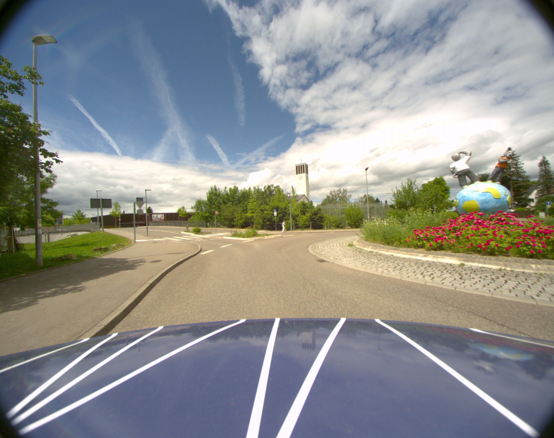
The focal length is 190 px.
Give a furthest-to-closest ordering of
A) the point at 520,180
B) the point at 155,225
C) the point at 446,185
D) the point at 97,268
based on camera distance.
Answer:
1. the point at 520,180
2. the point at 155,225
3. the point at 446,185
4. the point at 97,268

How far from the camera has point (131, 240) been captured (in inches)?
691

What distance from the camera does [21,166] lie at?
4860 mm

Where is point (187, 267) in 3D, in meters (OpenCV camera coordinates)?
(-3.58, 1.81, 7.71)

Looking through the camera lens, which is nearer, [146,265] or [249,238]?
[146,265]

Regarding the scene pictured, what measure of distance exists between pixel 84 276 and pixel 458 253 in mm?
12236

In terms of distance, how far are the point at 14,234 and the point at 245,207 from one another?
90.8ft

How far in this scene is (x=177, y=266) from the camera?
7.34 metres

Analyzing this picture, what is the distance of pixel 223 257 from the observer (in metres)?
9.52

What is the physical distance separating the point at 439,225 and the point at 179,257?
1181 cm

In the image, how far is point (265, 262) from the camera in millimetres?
7991

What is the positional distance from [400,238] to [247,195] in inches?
1477

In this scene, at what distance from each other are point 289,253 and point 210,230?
75.0ft

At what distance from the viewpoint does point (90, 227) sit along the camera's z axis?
120ft

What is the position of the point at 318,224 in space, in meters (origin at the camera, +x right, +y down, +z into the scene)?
(5.79, 0.43, 27.76)

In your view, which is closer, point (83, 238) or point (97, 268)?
point (97, 268)

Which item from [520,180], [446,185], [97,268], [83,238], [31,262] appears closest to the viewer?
[97,268]

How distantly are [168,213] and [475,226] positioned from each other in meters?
84.9

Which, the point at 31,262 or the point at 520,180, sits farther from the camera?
the point at 520,180

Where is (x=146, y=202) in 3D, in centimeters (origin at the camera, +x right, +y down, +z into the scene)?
(-1407, -196, 2079)

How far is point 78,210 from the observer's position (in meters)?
65.2

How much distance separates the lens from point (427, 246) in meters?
7.04

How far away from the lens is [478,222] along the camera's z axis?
746 cm
